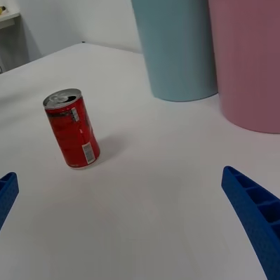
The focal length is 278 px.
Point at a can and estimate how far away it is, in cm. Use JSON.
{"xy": [71, 128], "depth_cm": 35.5}
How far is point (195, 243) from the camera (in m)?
0.252
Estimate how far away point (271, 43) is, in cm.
30.6
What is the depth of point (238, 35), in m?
0.325
